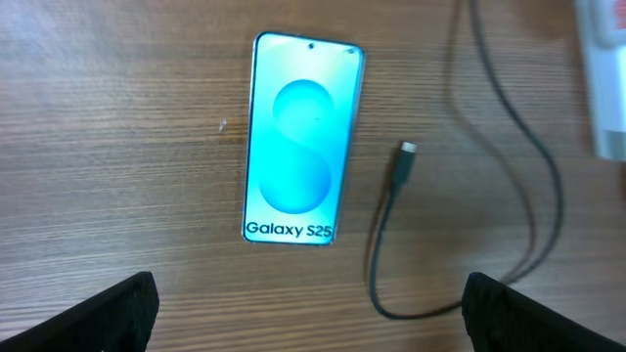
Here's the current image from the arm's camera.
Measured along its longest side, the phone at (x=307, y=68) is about 5.6 in.
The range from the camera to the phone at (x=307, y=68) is 8.0 in.
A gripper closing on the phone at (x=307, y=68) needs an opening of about 2.8 in.
